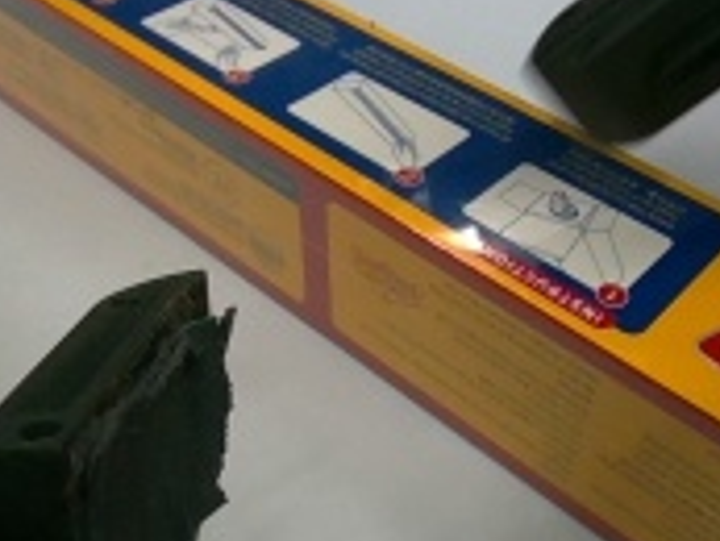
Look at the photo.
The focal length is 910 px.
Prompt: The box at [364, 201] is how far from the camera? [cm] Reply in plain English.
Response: The range from the camera to the box at [364, 201] is 19.1 centimeters.

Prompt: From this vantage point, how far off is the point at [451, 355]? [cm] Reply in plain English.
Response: The distance from the camera to the point at [451, 355] is 19.6 centimeters.

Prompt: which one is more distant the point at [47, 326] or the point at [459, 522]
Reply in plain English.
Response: Between the point at [459, 522] and the point at [47, 326], the one that lies farther from the camera is the point at [47, 326].

